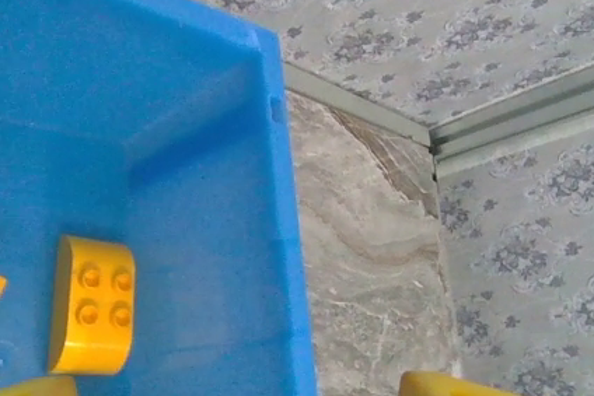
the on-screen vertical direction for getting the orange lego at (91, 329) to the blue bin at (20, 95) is up
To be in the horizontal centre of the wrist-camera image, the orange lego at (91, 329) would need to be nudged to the right.
